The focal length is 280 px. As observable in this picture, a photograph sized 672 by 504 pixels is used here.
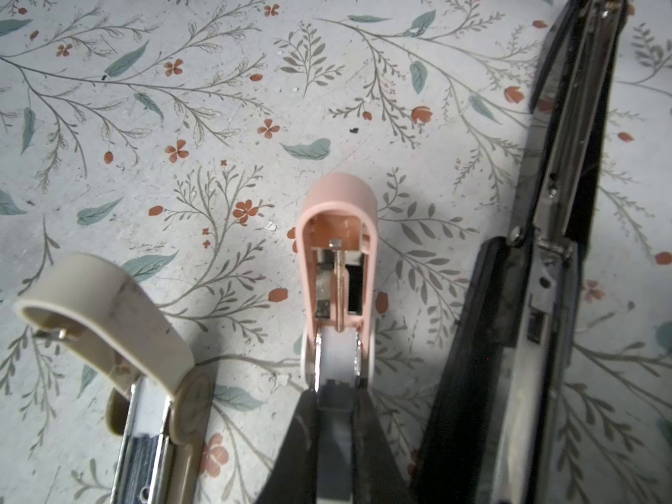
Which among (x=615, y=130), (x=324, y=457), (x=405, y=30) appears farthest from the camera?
(x=405, y=30)

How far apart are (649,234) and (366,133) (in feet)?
0.47

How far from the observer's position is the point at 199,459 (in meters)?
0.12

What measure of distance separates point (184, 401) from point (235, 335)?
0.03m

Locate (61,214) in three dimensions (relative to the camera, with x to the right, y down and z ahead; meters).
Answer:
(-0.154, -0.020, 0.159)

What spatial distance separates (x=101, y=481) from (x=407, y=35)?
26.8cm

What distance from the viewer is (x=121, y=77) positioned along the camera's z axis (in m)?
0.18

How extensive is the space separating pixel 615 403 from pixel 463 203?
3.84 inches

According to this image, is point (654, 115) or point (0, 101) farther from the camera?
point (0, 101)

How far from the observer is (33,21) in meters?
0.21

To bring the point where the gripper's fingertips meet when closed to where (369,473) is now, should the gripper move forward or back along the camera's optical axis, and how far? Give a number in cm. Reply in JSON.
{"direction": "back", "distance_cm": 3.4}

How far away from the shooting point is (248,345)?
0.13m

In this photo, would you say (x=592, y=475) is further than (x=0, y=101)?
No

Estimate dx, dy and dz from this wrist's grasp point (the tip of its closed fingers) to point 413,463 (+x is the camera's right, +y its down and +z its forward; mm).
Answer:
(32, 30, 19)

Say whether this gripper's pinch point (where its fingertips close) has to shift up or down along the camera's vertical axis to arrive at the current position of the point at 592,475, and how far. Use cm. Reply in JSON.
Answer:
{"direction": "down", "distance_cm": 3.1}

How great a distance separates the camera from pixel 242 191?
0.15 metres

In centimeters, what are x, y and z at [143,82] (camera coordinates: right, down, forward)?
(-12.5, -10.4, 18.2)

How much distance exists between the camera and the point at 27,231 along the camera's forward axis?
15.7 centimetres

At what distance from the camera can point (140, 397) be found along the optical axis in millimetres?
110

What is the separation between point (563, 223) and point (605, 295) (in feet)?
0.15

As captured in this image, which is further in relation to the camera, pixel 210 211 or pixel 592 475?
pixel 210 211

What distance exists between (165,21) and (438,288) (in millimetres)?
247

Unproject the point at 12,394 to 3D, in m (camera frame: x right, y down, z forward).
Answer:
(-0.151, 0.062, 0.133)

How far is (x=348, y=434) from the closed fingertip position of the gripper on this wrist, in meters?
0.01

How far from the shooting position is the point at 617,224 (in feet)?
0.44

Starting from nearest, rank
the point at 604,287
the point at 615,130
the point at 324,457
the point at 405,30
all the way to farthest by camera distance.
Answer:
the point at 324,457 → the point at 604,287 → the point at 615,130 → the point at 405,30

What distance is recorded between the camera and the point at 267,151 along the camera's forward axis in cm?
16.0
